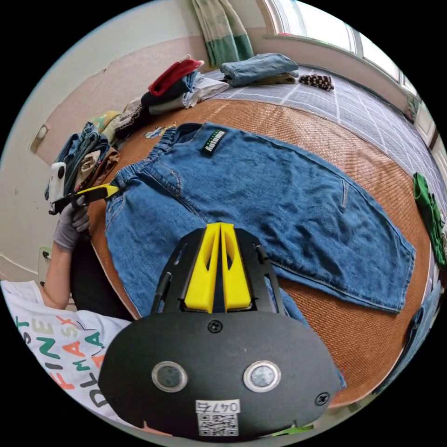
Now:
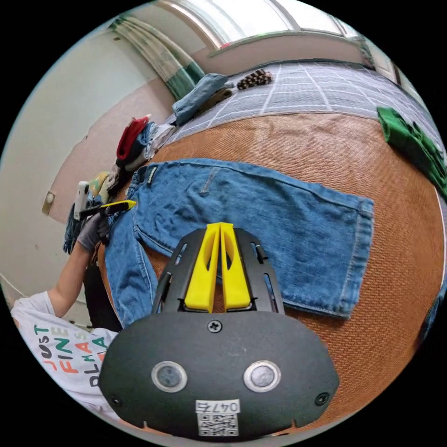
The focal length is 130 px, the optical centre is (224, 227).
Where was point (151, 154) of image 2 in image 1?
[191, 102]
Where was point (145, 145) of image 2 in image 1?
[187, 90]
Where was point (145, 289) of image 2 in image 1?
hidden
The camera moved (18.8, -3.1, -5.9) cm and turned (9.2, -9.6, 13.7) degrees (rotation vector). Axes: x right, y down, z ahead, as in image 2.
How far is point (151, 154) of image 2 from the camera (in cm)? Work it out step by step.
In image 1: (191, 102)
Lens distortion: too large to triangulate
Depth by eye ≈ 51.2 cm
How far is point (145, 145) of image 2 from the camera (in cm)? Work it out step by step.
In image 1: (187, 90)
Lens distortion: too large to triangulate
Depth by eye ≈ 47.5 cm
